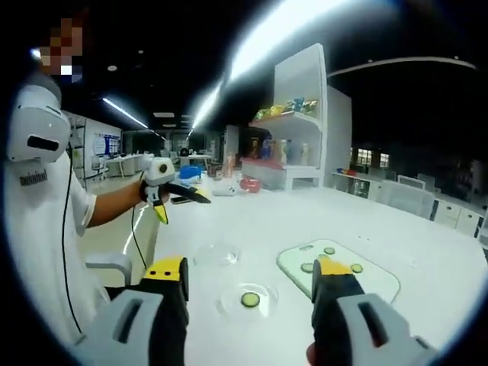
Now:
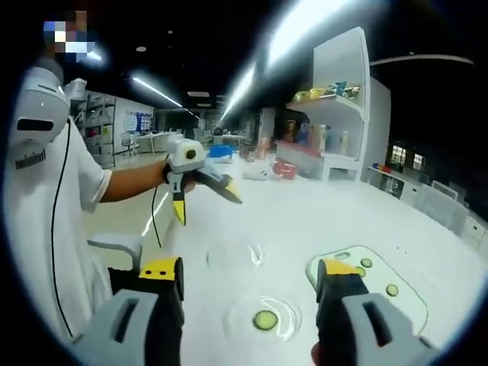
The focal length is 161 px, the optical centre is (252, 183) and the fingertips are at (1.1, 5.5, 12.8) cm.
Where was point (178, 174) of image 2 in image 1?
[154, 187]
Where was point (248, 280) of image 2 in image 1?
[230, 272]
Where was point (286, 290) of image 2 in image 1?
[262, 277]
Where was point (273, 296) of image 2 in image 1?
[252, 282]
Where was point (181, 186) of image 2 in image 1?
[159, 196]
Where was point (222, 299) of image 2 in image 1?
[211, 289]
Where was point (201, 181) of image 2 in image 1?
[174, 192]
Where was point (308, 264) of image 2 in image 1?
[278, 256]
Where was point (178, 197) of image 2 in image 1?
[158, 203]
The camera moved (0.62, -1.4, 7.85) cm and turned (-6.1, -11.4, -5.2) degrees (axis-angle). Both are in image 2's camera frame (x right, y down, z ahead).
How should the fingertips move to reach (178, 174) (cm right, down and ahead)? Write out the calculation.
Match in image 1: (154, 187)
Lens distortion: too large to triangulate
Estimated depth ≈ 31.9 cm
Right of the camera ≈ -15.9 cm
Down from the camera ≈ -1.9 cm
Offset = (right, down, depth) - fingertips = (-15.9, -1.9, 31.9) - (1.1, 5.5, 12.8) = (-17.0, -7.4, 19.1) cm
Between the fingers? no
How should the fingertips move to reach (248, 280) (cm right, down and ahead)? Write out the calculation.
Match in image 1: (230, 272)
Lens distortion: noticeable, but triangulation still works here
Corrected for the turn = (230, 272) rotated by (6.1, 11.4, 5.2) degrees = (256, 249)
Parallax in y = 249 - 280 = -31 px
Pixels from centre = 249 - 183 = 66 px
Depth = (focal length · move down - pixels from centre · move ahead) / parallax = (161 · (-1.4) - 66 · 7.85) / (-31) = (-225.4 - 518.1) / (-31) = -743.5 / (-31) = 24.0 cm
Right of the camera ≈ -0.6 cm
Down from the camera ≈ 16.6 cm
Offset = (right, down, depth) - fingertips = (-0.6, 16.6, 24.0) - (1.1, 5.5, 12.8) = (-1.7, 11.1, 11.2) cm
Between the fingers? no
